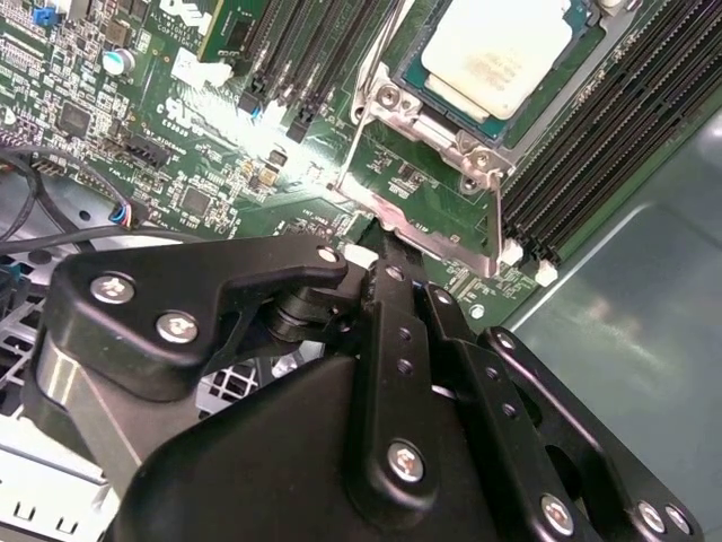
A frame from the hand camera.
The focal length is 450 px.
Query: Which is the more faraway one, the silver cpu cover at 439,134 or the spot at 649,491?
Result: the silver cpu cover at 439,134
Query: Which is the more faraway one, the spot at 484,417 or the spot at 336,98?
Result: the spot at 336,98
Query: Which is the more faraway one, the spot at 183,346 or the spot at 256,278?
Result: the spot at 256,278
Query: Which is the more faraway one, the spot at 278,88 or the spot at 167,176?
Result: the spot at 167,176
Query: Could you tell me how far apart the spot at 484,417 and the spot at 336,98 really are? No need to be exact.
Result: 6 inches
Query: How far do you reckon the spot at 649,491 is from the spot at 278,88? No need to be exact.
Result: 6 inches
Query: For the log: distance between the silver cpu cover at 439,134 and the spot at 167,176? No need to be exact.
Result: 5 inches
